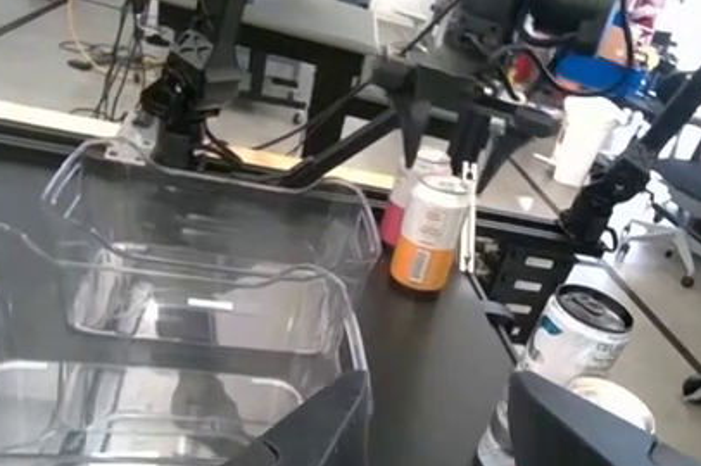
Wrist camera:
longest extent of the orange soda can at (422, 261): 0.137 metres
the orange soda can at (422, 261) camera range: 0.662 metres
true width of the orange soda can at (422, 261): 0.069 metres
